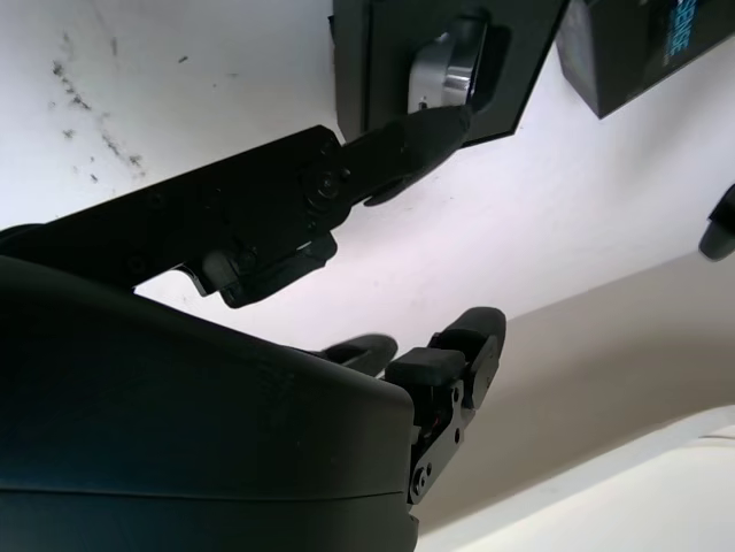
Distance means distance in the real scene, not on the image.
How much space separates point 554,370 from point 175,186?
77.4 centimetres

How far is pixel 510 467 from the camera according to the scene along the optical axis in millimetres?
712

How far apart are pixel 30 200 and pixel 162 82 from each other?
0.093 meters

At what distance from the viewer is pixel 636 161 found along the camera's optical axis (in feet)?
1.376

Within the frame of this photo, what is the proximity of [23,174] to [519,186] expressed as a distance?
33.0 centimetres

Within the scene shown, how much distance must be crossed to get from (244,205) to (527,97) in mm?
178

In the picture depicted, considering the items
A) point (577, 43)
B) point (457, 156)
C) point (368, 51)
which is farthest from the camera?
point (457, 156)

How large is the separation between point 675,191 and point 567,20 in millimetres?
405

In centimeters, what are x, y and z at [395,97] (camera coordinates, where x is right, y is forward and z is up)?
(0.8, 18.6, 7.4)

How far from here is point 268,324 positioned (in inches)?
16.61

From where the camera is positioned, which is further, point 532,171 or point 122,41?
point 532,171

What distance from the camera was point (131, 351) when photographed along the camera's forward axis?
0.052m

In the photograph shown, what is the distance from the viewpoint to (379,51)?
0.538 ft

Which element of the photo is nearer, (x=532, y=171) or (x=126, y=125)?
(x=126, y=125)

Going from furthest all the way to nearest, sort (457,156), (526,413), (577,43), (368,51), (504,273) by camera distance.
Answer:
1. (526,413)
2. (504,273)
3. (457,156)
4. (577,43)
5. (368,51)

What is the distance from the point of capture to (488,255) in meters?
0.478

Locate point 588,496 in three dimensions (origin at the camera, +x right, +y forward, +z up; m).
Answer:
(0.319, 0.675, -0.330)

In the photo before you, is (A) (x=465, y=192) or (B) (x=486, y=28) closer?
(B) (x=486, y=28)

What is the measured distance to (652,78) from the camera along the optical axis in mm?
237

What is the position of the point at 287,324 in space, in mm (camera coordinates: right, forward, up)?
(-87, 438, -46)

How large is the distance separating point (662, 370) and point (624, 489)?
0.210 metres

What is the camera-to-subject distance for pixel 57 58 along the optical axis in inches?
6.53

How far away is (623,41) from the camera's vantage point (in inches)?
8.06
